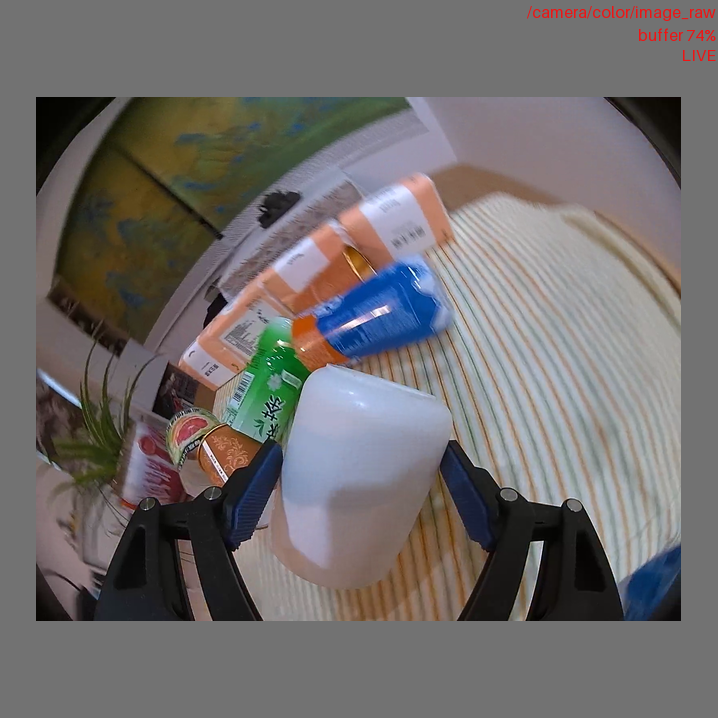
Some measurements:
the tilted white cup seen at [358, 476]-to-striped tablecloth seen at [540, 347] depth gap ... 0.06 metres.
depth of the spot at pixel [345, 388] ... 0.09 metres.
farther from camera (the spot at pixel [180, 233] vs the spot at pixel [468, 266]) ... The spot at pixel [180, 233].
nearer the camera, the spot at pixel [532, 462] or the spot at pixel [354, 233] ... The spot at pixel [532, 462].
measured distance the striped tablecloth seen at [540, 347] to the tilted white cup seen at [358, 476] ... 0.16 metres.
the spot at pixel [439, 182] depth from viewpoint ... 1.04 metres.
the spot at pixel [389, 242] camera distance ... 0.24 metres.
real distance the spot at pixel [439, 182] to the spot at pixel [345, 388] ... 1.53 metres.
